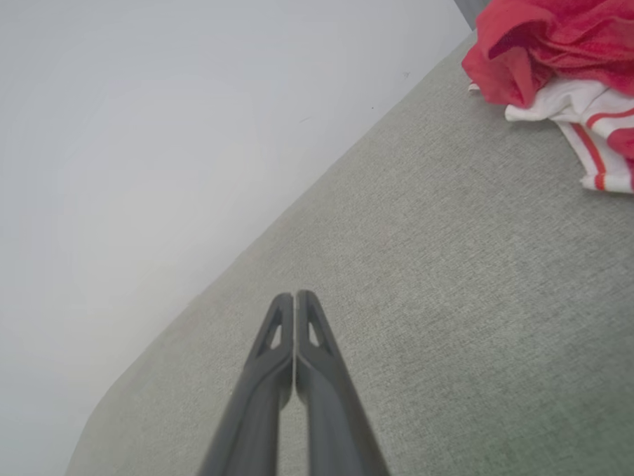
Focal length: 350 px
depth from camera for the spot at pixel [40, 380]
611 millimeters
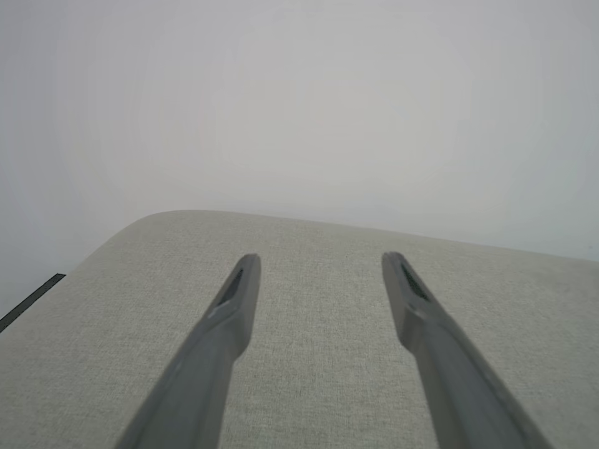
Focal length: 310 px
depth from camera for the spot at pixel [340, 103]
499 millimeters
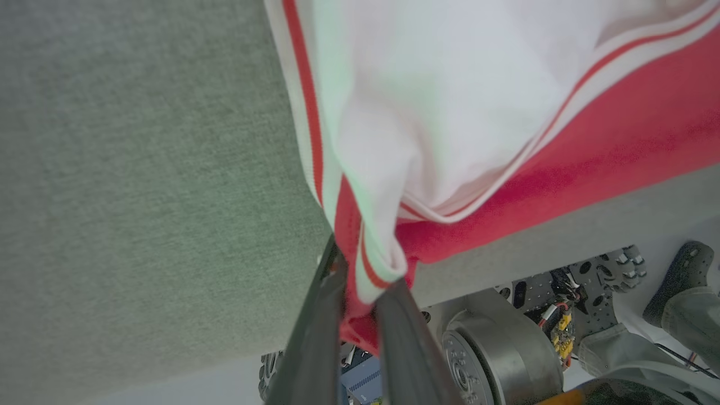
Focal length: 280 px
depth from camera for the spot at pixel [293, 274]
132 millimeters
